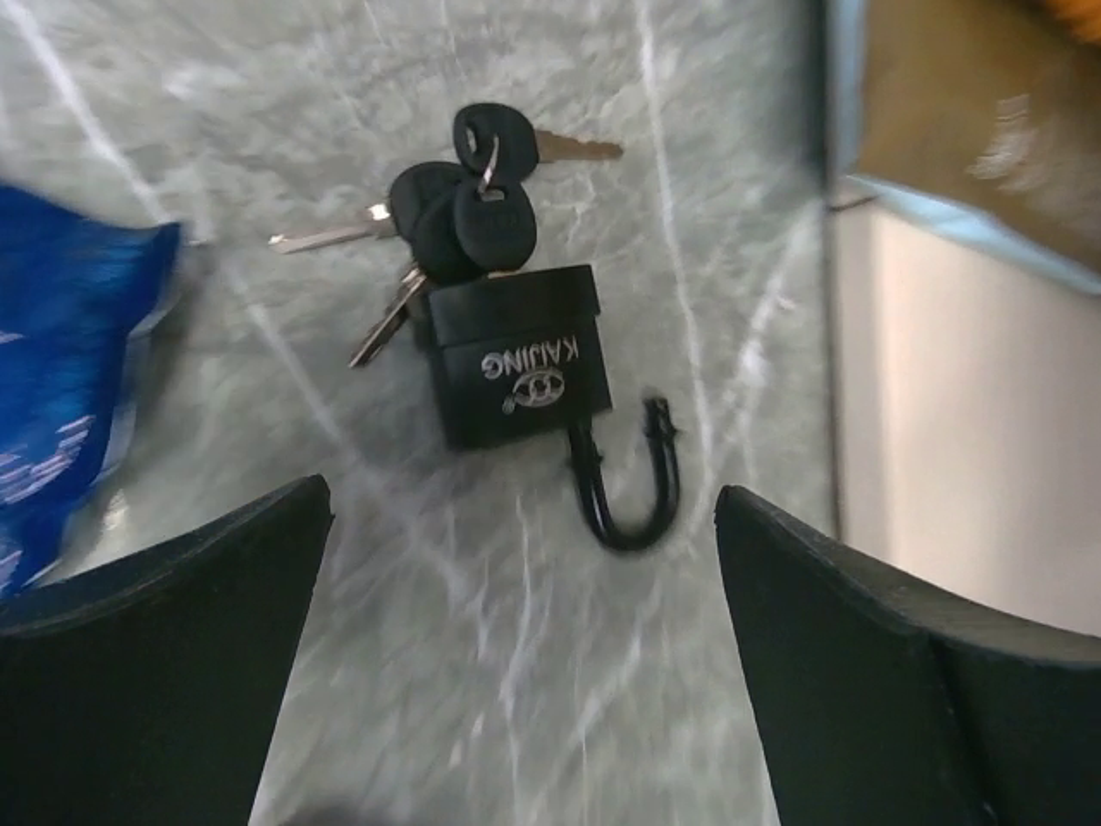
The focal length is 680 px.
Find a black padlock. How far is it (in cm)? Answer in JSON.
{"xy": [518, 365], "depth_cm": 19.6}
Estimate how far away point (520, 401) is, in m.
0.198
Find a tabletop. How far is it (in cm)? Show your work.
Pixel: (688, 207)
Opposite edges: (140, 413), (826, 413)
Apparent size = 826 - 140 = 686 px
Physical size ≈ 24.6 cm
Distance from the camera = focal length · physical size / apparent size = 680 · 24.6 / 686 = 24.4 cm
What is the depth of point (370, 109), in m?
0.207
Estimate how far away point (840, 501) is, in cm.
27.3
